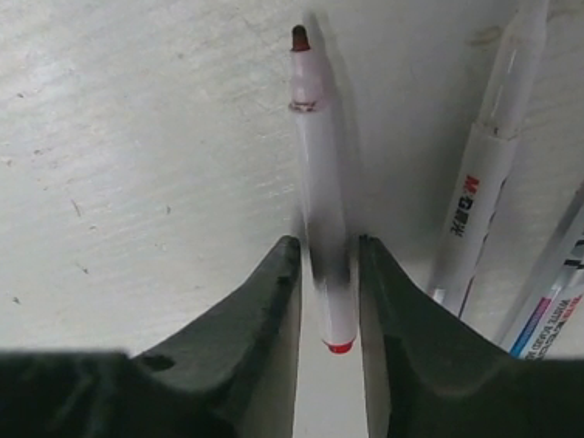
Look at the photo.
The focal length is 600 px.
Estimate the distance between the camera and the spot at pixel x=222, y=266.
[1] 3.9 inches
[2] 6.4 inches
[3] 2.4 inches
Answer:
[2] 6.4 inches
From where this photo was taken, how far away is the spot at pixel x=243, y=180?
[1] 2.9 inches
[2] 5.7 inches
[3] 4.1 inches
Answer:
[2] 5.7 inches
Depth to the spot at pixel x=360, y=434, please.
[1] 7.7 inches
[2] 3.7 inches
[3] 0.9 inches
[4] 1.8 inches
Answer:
[1] 7.7 inches
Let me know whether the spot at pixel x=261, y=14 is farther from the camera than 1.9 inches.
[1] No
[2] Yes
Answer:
[2] Yes
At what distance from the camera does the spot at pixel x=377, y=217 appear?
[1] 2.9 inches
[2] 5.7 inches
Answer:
[2] 5.7 inches
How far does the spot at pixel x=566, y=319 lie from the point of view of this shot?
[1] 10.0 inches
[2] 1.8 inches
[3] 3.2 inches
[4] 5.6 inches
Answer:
[4] 5.6 inches
